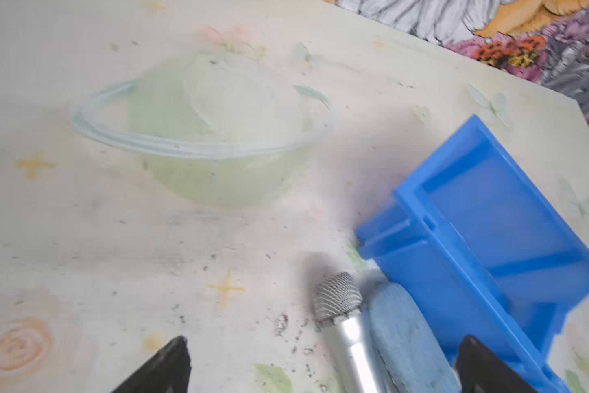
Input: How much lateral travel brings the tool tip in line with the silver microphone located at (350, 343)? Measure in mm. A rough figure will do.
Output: The side offset from the fingertips to the silver microphone located at (350, 343) works out to 22 millimetres right.
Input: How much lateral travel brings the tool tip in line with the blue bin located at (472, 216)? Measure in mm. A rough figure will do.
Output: The side offset from the fingertips to the blue bin located at (472, 216) works out to 189 millimetres right.
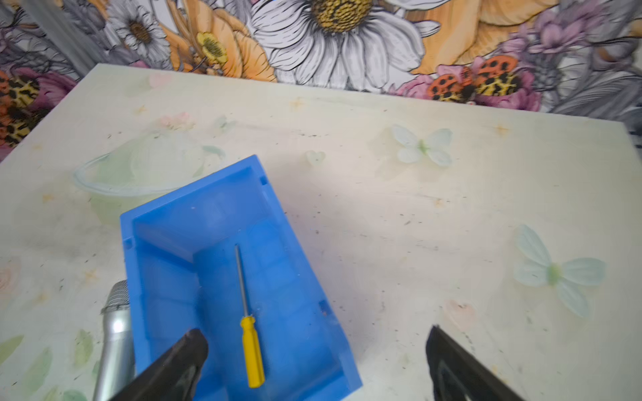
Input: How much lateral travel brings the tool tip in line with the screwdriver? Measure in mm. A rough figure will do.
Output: The side offset from the fingertips to the screwdriver works out to 69 millimetres left.
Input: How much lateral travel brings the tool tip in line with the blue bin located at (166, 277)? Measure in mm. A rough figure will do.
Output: The side offset from the fingertips to the blue bin works out to 157 millimetres left.
